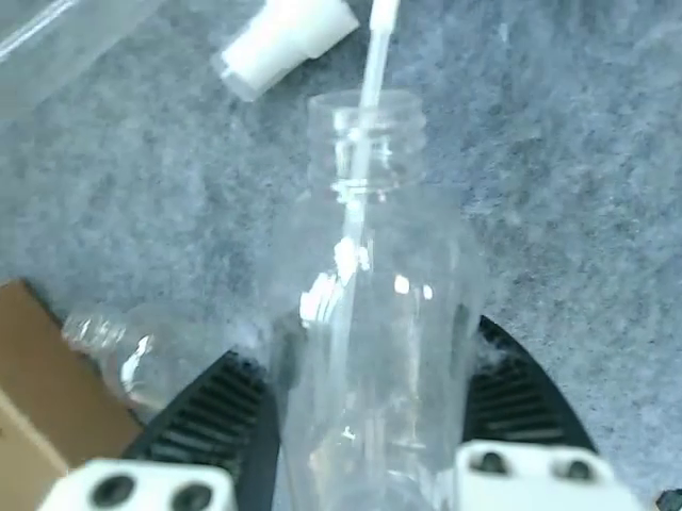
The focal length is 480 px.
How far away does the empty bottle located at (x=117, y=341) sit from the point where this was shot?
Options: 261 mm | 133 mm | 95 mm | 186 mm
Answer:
186 mm
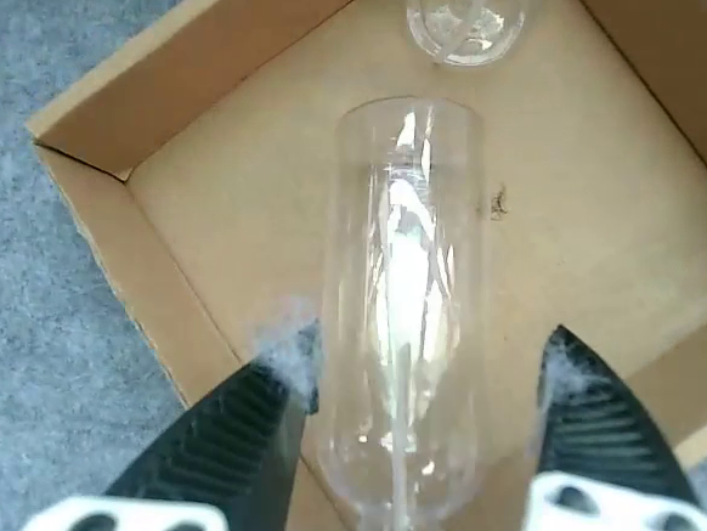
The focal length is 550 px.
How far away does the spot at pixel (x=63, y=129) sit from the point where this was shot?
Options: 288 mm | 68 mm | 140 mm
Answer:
140 mm
